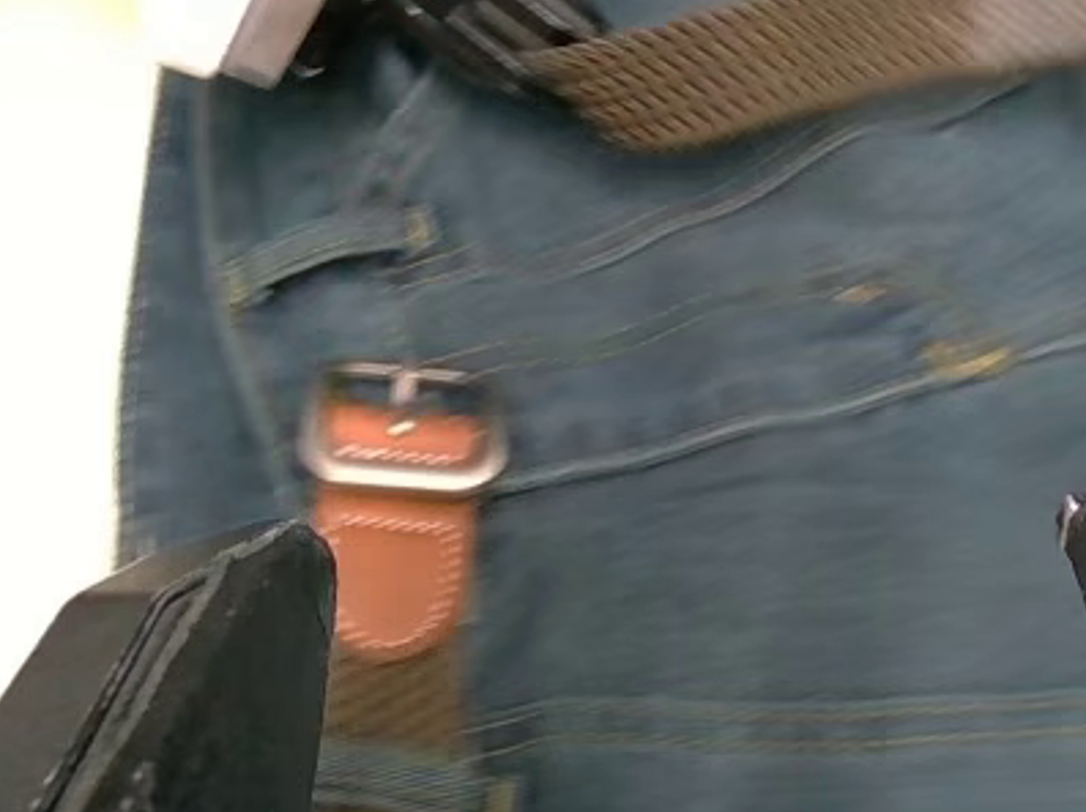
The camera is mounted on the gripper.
The real-world length of the silver buckle comes to approximately 0.045 m.
